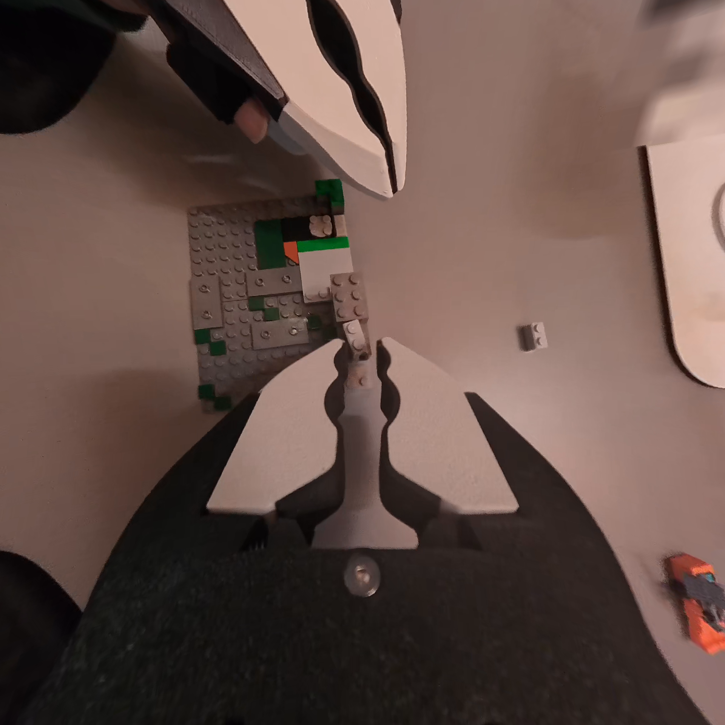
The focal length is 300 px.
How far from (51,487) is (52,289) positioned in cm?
11.3

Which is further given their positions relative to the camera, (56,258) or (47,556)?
(56,258)

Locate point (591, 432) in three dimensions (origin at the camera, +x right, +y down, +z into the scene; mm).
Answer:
(141, 43, 187)

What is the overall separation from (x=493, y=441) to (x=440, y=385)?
0.025 metres

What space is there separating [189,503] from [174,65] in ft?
0.512

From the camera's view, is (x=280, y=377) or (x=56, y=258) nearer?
(x=280, y=377)

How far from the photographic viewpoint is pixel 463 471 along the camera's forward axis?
2.79 inches

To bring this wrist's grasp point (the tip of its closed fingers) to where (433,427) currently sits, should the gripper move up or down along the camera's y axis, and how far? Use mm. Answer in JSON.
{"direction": "down", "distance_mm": 26}

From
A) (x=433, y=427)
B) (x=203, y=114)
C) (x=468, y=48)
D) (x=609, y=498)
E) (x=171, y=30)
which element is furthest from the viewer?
(x=468, y=48)

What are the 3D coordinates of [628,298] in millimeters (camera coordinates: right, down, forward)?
(178, -43, 203)

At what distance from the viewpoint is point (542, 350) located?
0.194m

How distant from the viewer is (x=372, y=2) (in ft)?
0.368

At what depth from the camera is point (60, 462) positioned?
166 mm

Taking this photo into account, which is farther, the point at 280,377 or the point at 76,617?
the point at 76,617

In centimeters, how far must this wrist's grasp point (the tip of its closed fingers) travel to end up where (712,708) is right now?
27.7

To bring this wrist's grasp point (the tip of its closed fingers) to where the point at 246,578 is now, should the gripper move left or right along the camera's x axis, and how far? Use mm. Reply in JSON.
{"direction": "left", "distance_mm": 19}

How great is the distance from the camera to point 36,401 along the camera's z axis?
0.556 ft

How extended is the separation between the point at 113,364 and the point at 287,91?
0.167m

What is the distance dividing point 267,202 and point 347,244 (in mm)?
59

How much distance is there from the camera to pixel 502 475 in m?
0.070

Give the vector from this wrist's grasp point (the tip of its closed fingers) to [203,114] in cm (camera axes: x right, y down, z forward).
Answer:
(-10.6, -15.7, 5.9)

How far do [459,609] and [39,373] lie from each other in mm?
236

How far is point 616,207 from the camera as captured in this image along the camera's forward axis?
0.213 m

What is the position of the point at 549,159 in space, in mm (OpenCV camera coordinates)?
(132, -143, 215)

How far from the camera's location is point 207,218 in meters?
0.190

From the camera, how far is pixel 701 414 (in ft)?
0.635

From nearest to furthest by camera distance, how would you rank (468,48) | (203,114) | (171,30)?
(171,30)
(203,114)
(468,48)
